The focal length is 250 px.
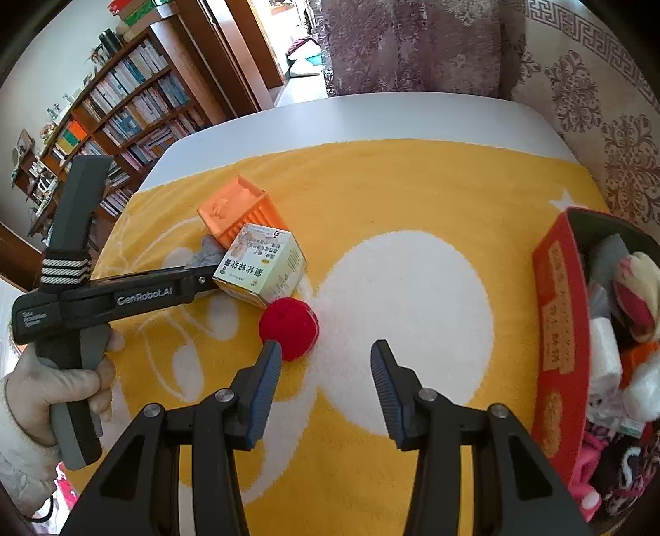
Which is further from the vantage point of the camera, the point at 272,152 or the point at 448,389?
the point at 272,152

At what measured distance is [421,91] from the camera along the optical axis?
34.0cm

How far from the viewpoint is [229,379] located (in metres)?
0.180

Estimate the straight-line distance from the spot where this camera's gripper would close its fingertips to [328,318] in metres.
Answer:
0.056

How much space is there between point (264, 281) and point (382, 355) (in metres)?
0.092

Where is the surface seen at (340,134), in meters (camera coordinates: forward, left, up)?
(0.290, -0.019, 0.192)

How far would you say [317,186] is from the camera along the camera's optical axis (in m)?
0.248

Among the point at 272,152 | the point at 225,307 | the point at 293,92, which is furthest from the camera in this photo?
the point at 293,92

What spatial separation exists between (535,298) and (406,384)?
0.151 meters

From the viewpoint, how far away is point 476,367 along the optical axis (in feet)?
0.468

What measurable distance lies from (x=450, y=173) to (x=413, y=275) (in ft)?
0.417

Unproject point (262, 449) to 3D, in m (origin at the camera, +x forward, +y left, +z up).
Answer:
(0.150, 0.046, -0.122)

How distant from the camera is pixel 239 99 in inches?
42.01

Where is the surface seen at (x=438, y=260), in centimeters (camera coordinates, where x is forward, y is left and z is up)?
(18.3, -8.9, 1.7)

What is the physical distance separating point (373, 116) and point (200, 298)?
32.3cm

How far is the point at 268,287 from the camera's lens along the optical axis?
168 mm

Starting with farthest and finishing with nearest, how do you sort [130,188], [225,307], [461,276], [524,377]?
[130,188] → [225,307] → [461,276] → [524,377]

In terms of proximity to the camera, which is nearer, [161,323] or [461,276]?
[461,276]

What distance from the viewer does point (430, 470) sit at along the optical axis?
45mm

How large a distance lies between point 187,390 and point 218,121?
135.4cm

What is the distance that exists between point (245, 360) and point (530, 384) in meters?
0.217

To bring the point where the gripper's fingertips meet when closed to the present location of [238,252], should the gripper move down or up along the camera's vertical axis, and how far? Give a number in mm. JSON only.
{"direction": "up", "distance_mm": 57}

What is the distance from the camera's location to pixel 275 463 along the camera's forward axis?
14.4 centimetres

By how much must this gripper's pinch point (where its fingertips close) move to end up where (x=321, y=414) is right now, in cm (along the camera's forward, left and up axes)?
(2.6, 0.3, -5.3)

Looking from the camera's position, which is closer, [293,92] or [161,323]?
[161,323]

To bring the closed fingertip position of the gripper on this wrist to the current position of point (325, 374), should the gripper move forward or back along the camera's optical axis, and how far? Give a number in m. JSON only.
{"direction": "forward", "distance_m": 0.037}

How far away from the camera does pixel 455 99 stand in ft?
0.953
